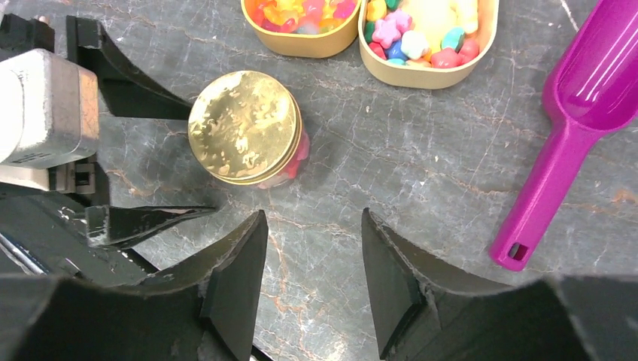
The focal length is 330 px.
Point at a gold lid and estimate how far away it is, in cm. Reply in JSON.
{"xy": [244, 126], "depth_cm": 23.2}
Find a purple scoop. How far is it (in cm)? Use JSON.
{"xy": [572, 128], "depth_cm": 22.1}
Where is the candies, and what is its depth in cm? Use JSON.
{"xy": [421, 30], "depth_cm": 28.3}
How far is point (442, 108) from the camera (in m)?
0.278
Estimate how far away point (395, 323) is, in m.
0.085
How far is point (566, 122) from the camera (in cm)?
22.3
